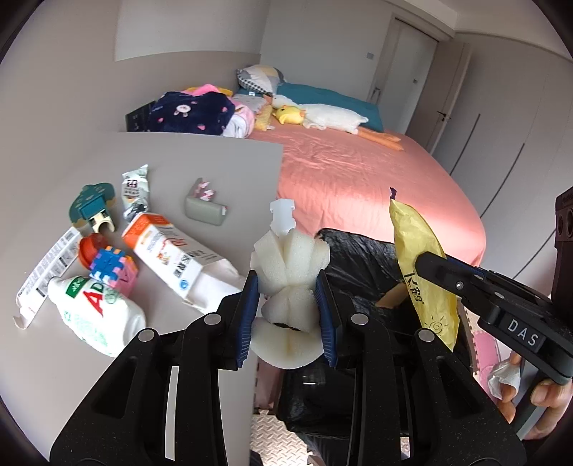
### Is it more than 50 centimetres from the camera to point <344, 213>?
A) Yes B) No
A) Yes

